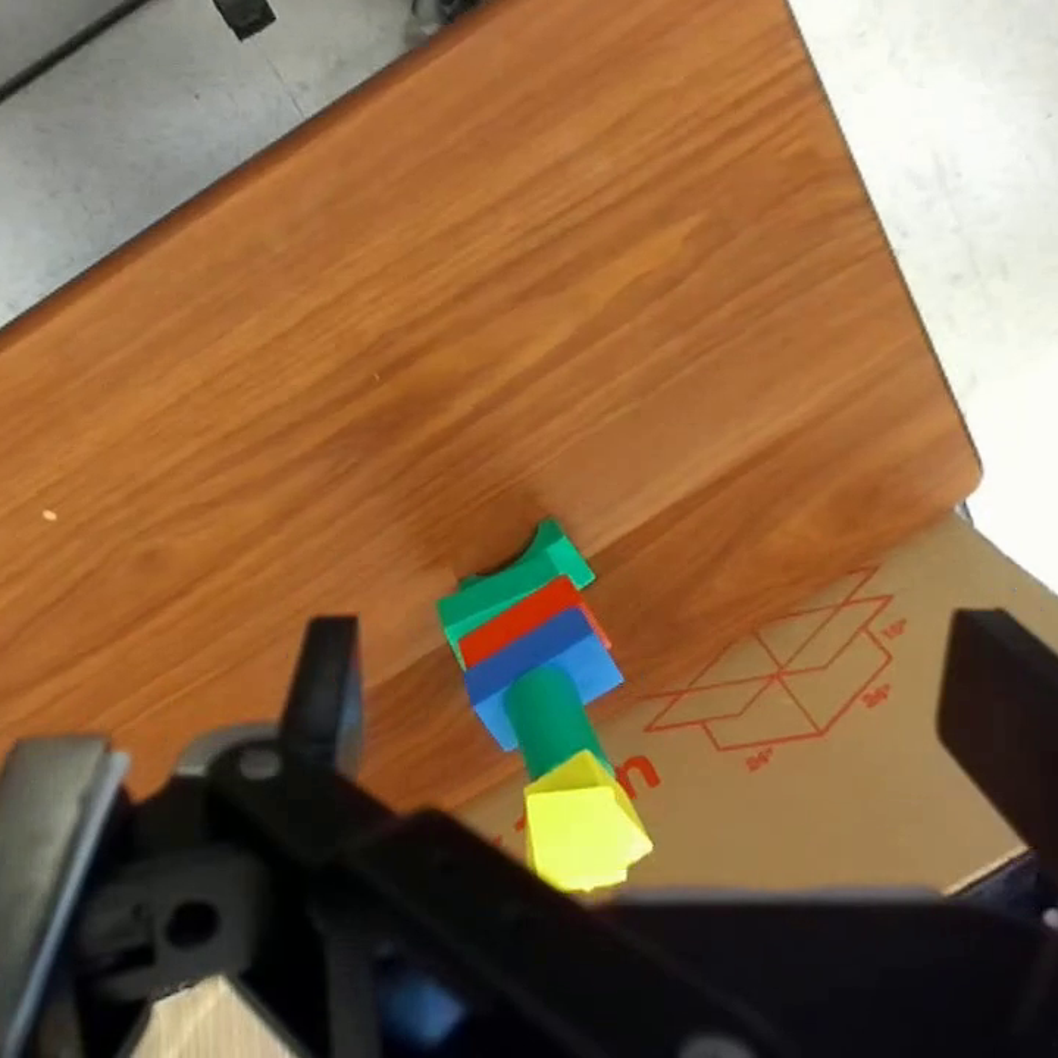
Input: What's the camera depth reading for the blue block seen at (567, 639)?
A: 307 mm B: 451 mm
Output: B: 451 mm
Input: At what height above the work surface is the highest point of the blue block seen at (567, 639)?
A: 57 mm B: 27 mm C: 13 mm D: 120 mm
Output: D: 120 mm
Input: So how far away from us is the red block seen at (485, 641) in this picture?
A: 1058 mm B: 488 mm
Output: B: 488 mm
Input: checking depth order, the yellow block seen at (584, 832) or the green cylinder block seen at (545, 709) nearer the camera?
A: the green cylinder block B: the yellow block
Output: B: the yellow block
